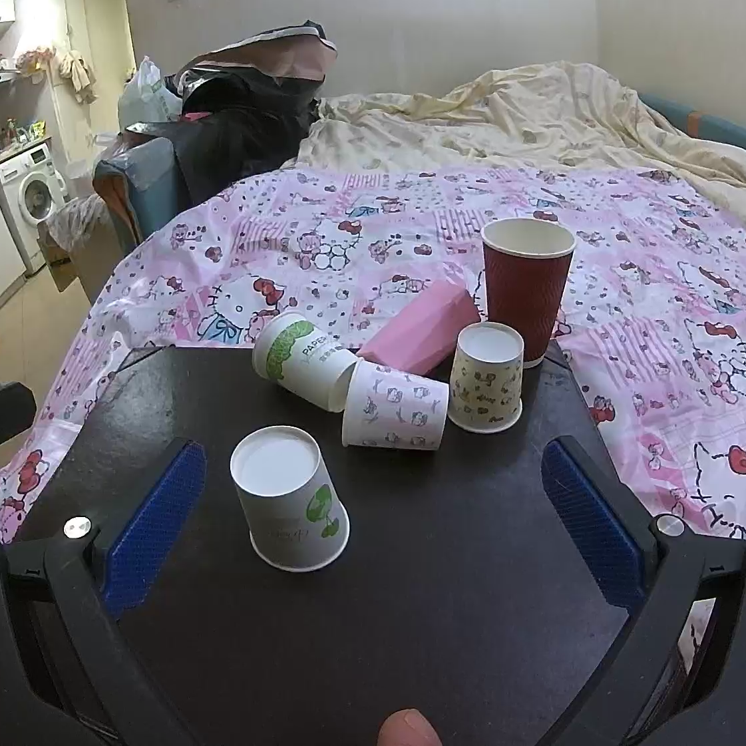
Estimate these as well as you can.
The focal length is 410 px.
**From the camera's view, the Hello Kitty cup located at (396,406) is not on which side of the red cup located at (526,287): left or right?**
Right

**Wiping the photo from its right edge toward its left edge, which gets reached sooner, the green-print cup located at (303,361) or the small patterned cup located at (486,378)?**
The small patterned cup

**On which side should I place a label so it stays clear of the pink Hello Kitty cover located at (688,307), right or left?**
Left

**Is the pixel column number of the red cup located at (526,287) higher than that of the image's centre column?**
Yes

